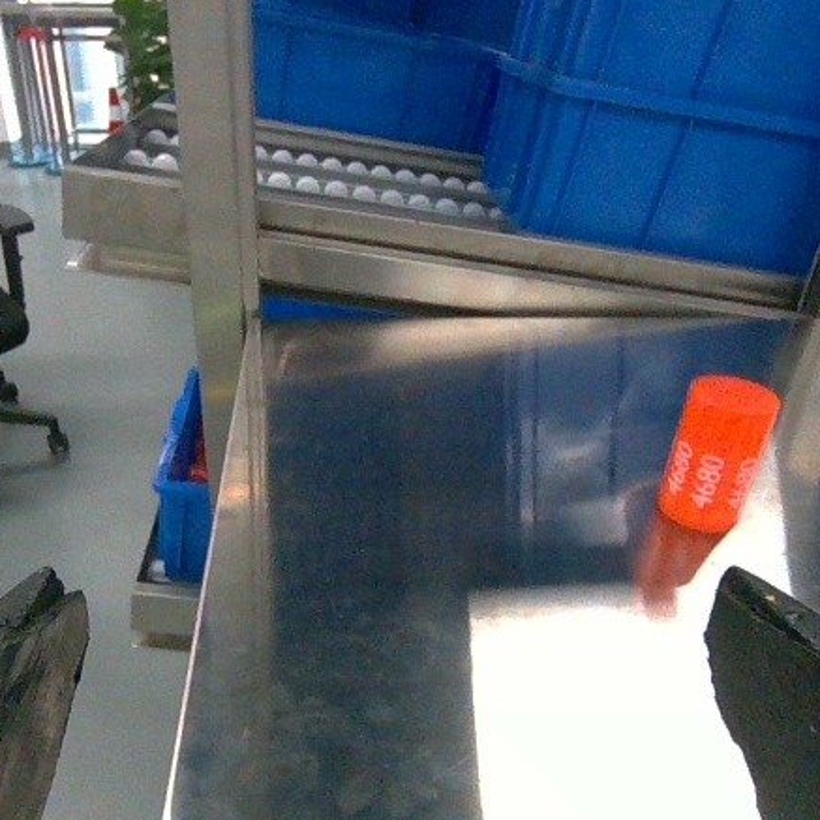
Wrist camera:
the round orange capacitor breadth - 4.7 centimetres
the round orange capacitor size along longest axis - 9.3 centimetres
